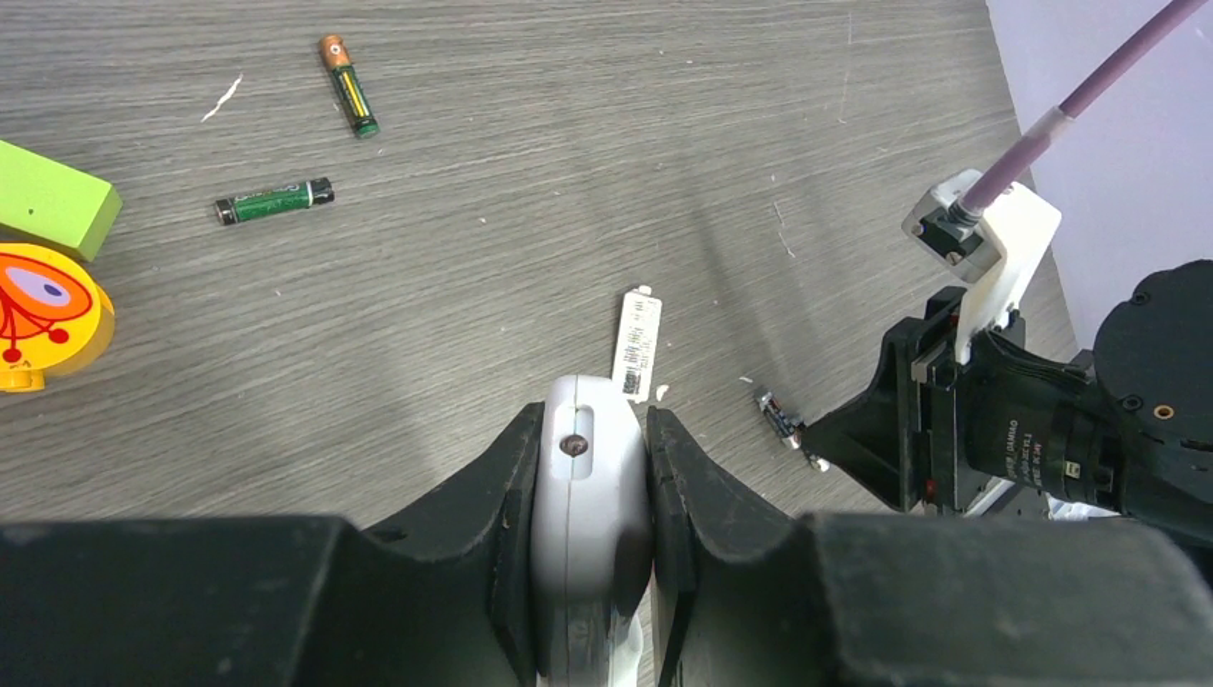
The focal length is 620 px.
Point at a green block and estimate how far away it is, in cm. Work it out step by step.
Position in the image: (60, 206)
Endpoints: (34, 240), (64, 164)
Apparent size = sqrt((64 - 34)^2 + (240 - 164)^2) = 82 px
True size ≈ 2.6 cm
Depth = focal length * true size / apparent size = 620 * 2.6 / 82 = 19.7 cm
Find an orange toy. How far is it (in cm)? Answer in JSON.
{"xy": [56, 308], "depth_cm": 18.7}
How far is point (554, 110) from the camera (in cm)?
32.6
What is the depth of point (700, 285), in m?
0.36
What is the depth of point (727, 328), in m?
0.37
